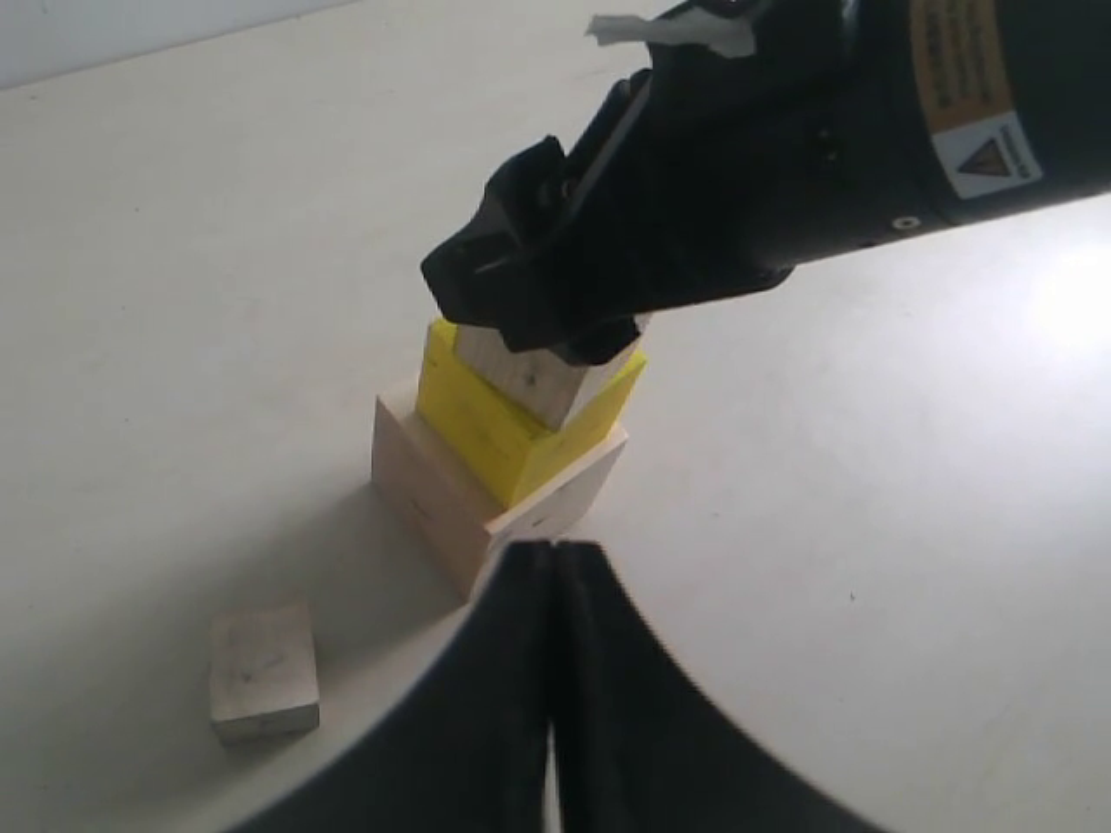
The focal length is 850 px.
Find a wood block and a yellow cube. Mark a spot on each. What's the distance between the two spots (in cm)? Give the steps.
Wood block: at (264, 693), depth ≈ 32.8 cm
Yellow cube: at (504, 443), depth ≈ 31.5 cm
Difference in the image plane ≈ 13.3 cm
Depth difference = 32.8 - 31.5 = 1.3 cm
Distance = √(difference in the image plane² + depth difference²) = √(13.3² + 1.3²) = 13.4 cm
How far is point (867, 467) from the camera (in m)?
0.49
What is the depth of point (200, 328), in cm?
45.7
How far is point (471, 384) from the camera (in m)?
0.31
